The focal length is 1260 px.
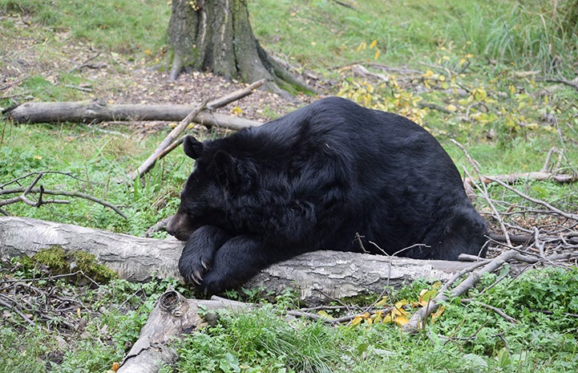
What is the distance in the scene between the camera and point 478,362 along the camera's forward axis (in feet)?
23.5

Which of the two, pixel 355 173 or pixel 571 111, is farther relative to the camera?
pixel 571 111

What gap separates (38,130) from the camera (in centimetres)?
1716

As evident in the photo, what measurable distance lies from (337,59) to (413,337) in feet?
67.0

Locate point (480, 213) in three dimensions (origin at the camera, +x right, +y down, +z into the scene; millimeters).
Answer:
(2085, 297, 13742)

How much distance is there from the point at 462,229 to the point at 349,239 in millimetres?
1135

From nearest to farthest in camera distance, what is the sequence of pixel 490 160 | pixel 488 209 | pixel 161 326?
pixel 161 326 → pixel 488 209 → pixel 490 160

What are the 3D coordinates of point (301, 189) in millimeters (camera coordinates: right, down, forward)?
(96, 26, 10133)

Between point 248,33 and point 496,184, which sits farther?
point 248,33

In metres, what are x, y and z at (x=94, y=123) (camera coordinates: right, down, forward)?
(-2.79, -0.90, 18.19)

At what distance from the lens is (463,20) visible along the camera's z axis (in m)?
32.9

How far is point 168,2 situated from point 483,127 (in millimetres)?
9040

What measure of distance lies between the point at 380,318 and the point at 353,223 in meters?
2.35

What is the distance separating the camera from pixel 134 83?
838 inches

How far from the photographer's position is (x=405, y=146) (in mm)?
11328

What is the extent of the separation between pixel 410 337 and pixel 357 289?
1524mm

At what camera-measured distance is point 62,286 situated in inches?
385

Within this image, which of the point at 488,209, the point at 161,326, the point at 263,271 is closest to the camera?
the point at 161,326

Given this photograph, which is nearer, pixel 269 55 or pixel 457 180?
pixel 457 180

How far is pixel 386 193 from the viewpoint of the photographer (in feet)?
36.1

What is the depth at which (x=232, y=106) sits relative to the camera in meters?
20.8

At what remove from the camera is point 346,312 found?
944 centimetres

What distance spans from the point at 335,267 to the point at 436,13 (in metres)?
27.0
